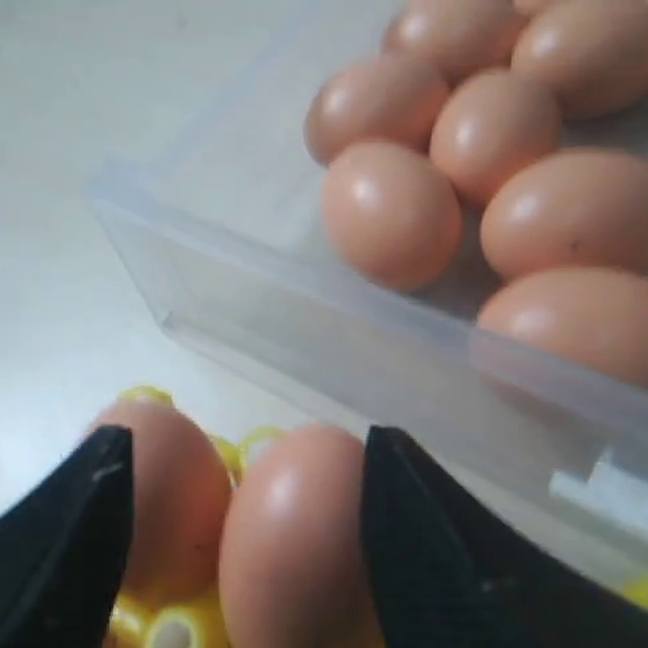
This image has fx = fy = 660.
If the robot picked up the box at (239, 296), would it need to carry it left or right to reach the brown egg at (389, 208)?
right

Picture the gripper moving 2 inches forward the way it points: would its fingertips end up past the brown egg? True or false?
false

